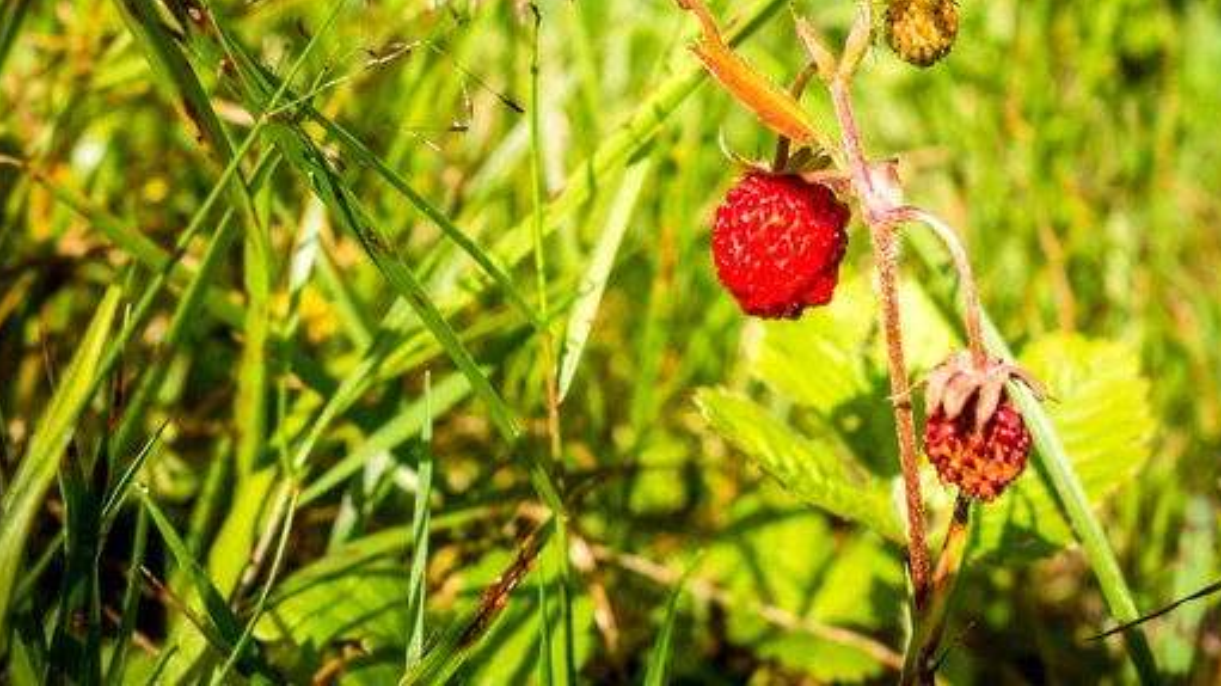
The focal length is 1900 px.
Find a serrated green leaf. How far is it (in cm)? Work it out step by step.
Location: (861, 393)
Opposite edges: (746, 335), (1143, 460)
Apparent span = sqrt((1143 - 746)^2 + (460 - 335)^2) = 416 px
Actual span ≈ 4.5 cm
Distance from the camera = focal length * actual span / apparent span = 1900 * 4.5 / 416 = 20.6 cm
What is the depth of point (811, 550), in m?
0.230
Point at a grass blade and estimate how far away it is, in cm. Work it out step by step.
Location: (421, 534)
Opposite edges: (409, 668), (428, 371)
Apparent span = sqrt((428 - 409)^2 + (668 - 371)^2) = 298 px
Actual span ≈ 2.6 cm
Distance from the camera = focal length * actual span / apparent span = 1900 * 2.6 / 298 = 16.6 cm
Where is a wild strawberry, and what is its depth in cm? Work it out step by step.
Location: (780, 245)
Opposite edges: (777, 316), (782, 175)
Apparent span = sqrt((782 - 777)^2 + (316 - 175)^2) = 141 px
Actual span ≈ 1.2 cm
Distance from the camera = focal length * actual span / apparent span = 1900 * 1.2 / 141 = 16.2 cm
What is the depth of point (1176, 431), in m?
0.252
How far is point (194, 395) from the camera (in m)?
0.231
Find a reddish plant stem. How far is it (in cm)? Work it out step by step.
Location: (892, 323)
Opposite edges: (844, 80), (925, 601)
Apparent span = sqrt((925 - 844)^2 + (601 - 80)^2) = 527 px
Actual span ≈ 4.4 cm
Distance from the camera = focal length * actual span / apparent span = 1900 * 4.4 / 527 = 15.9 cm
